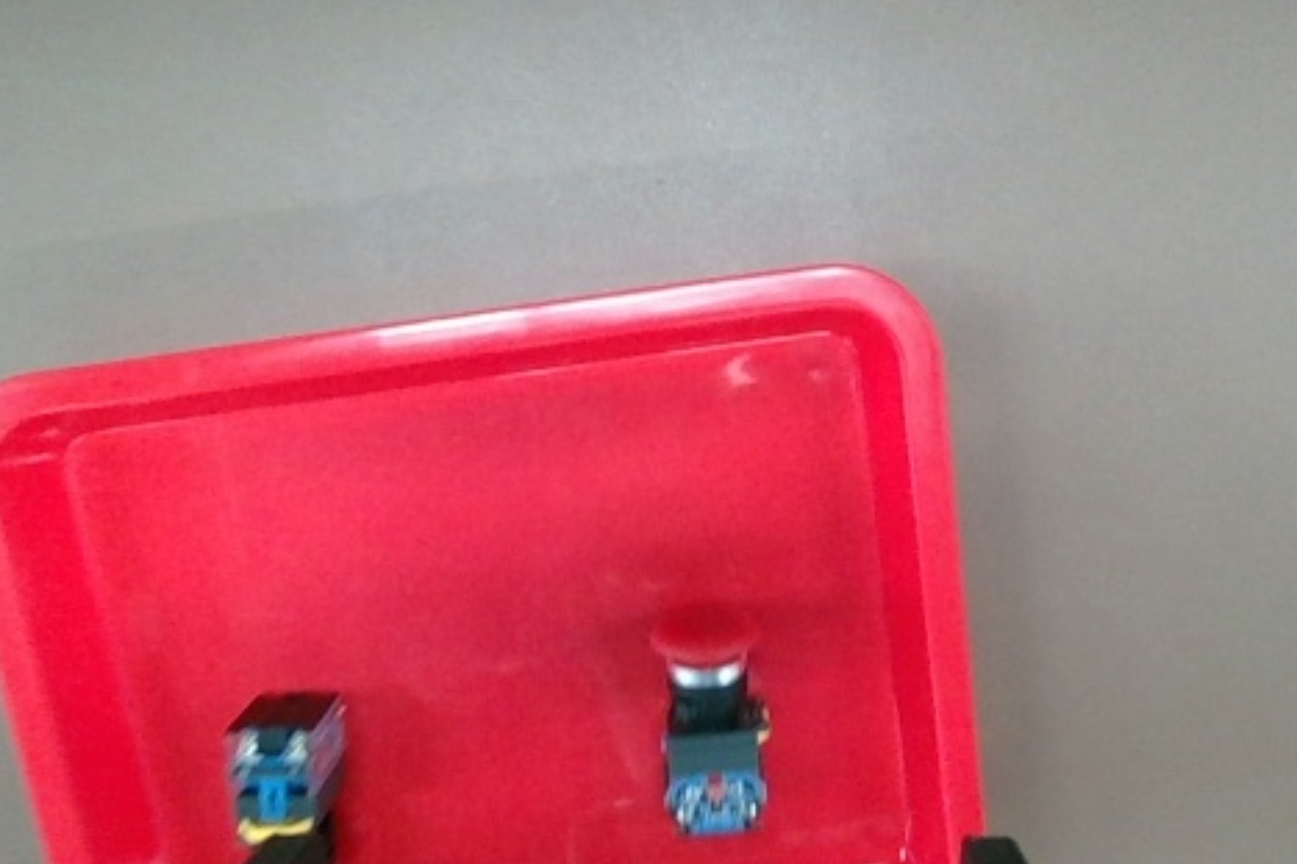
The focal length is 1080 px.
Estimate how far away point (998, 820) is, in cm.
42.9
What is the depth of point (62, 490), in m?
0.374
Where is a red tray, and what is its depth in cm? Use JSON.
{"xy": [442, 523], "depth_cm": 39.2}
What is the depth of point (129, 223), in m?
0.367
